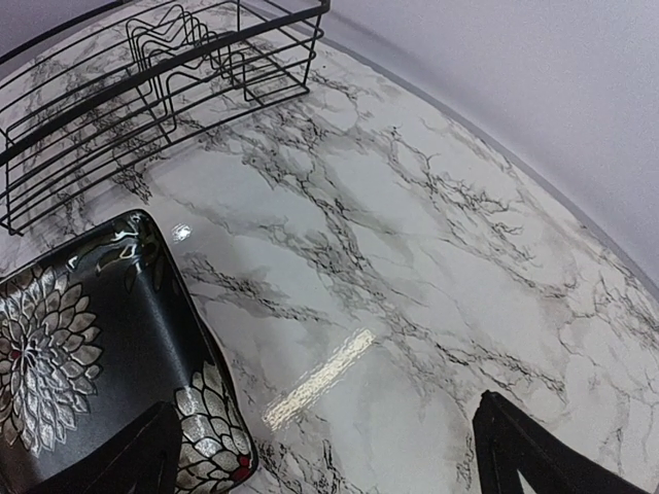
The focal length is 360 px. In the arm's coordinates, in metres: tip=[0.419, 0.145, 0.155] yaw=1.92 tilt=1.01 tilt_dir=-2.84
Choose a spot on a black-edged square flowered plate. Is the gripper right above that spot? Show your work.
Black-edged square flowered plate: pixel (106, 339)
Where the gripper would land: (311, 430)
Error right in the picture ≈ -0.139 m
Error up in the picture ≈ 0.046 m
Picture right, in the arm's axes = (cos(yaw), sin(yaw)) = (cos(1.92), sin(1.92)) = (-0.342, 0.940)
Picture up, in the arm's axes = (-sin(yaw), cos(yaw)) = (-0.940, -0.342)
Move = error right × picture right + error up × picture up = -0.139 × (-0.342, 0.940) + 0.046 × (-0.940, -0.342) = (0.004, -0.146) m
New position = tip + move = (0.419, 0.145) + (0.004, -0.146) = (0.423, -0.001) m
Distance to move = √(0.004² + (-0.146)²) = 0.146 m
Lined up (within 0.02 m)? 0.146 ≥ 0.02, so no
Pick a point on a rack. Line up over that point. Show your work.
Rack: pixel (213, 79)
Where the gripper would land: (311, 430)
Error right in the picture ≈ -0.128 m
Error up in the picture ≈ 0.382 m
Picture right, in the arm's axes = (cos(yaw), sin(yaw)) = (cos(1.92), sin(1.92)) = (-0.342, 0.940)
Picture up, in the arm's axes = (-sin(yaw), cos(yaw)) = (-0.940, -0.342)
Move = error right × picture right + error up × picture up = -0.128 × (-0.342, 0.940) + 0.382 × (-0.940, -0.342) = (-0.315, -0.251) m
New position = tip + move = (0.419, 0.145) + (-0.315, -0.251) = (0.104, -0.106) m
Distance to move = √((-0.315)² + (-0.251)²) = 0.403 m
Already lined up (within 0.02 m)? 0.403 ≥ 0.02, so no
